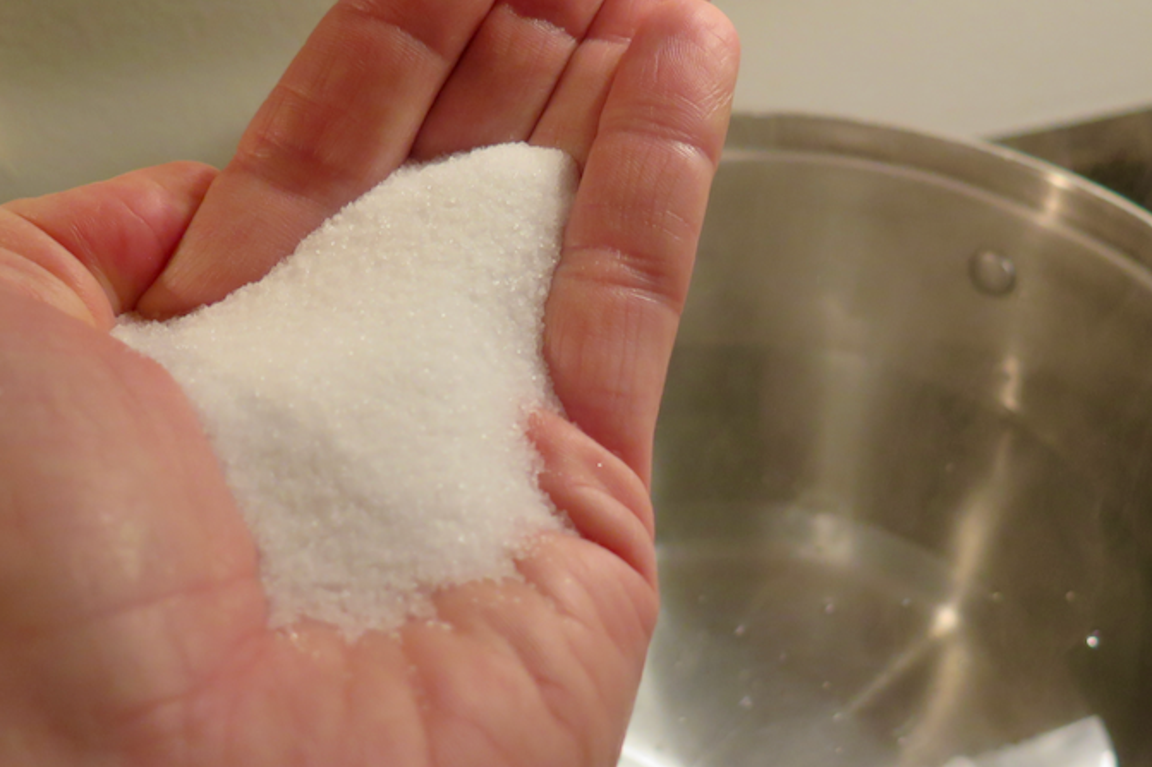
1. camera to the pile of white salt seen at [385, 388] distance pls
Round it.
26 centimetres.
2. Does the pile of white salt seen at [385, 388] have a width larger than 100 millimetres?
Nope.
